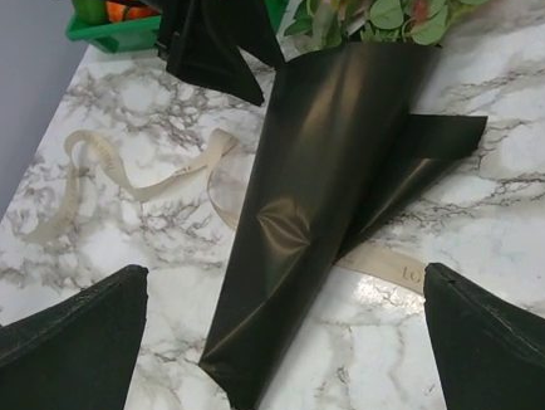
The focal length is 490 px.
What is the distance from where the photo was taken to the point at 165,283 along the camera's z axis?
1.734 feet

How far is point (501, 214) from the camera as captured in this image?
0.359m

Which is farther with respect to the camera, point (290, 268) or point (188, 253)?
point (188, 253)

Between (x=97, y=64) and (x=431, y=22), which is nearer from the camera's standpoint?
(x=431, y=22)

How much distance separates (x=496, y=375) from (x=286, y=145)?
32.4cm

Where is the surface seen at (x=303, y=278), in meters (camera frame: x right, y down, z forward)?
(0.024, 0.056, 0.376)

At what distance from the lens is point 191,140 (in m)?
0.591

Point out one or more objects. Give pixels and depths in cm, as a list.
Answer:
- cream ribbon (147, 193): 59.9 cm

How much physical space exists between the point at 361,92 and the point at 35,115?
633mm

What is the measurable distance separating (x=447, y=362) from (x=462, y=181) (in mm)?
291

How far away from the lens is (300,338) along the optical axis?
0.414 metres

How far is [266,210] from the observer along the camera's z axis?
40.3 centimetres

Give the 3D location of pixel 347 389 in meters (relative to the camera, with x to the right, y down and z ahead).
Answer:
(0.058, 0.142, 0.376)

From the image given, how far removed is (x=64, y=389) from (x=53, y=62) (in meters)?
0.834

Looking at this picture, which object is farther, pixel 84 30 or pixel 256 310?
pixel 84 30

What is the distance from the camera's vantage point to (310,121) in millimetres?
390

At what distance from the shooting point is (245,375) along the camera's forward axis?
380mm

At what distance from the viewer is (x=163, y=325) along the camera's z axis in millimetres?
508
